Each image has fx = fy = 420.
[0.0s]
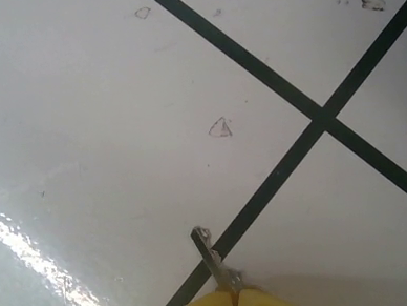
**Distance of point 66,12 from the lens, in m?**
0.108 m

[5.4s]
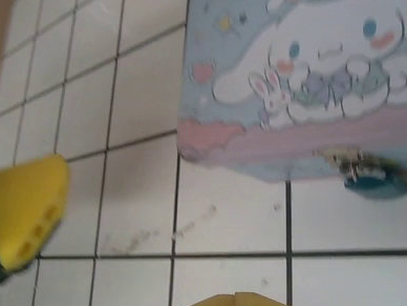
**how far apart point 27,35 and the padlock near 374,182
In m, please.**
0.562 m

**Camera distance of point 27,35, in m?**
0.609 m

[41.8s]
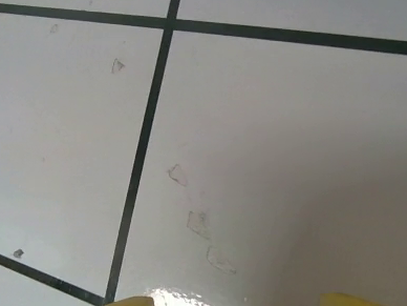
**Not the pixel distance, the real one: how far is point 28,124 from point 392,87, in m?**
0.134 m

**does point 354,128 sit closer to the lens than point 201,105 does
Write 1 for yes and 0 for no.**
1

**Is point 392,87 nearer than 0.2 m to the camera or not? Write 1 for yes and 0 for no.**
1

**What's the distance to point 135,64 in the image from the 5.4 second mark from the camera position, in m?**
0.406 m

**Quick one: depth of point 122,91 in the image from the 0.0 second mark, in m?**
0.104 m

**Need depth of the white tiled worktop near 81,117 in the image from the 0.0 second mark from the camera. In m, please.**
0.105 m

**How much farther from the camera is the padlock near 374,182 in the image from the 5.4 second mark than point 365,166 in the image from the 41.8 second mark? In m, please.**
0.080 m

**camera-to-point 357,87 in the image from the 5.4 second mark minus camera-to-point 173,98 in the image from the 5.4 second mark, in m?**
-0.193 m

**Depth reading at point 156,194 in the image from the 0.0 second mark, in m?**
0.101 m

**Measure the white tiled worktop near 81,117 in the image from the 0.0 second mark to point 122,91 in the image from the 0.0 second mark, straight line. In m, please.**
0.012 m

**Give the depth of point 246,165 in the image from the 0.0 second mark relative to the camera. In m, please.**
0.099 m

